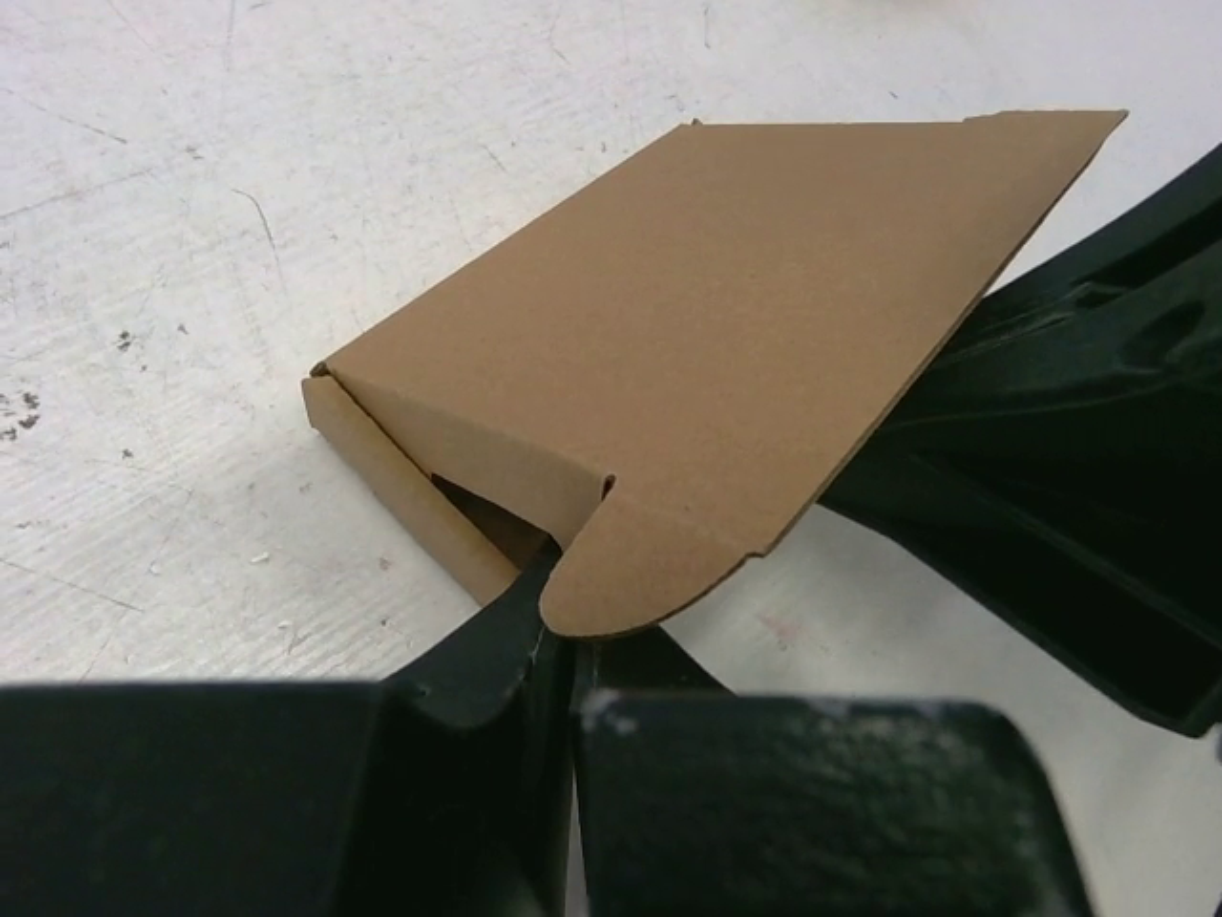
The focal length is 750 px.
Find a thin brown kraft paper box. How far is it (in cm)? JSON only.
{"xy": [642, 381], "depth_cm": 11.6}
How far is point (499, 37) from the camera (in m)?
0.24
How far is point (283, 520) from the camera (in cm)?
16.4
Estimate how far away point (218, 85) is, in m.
0.20
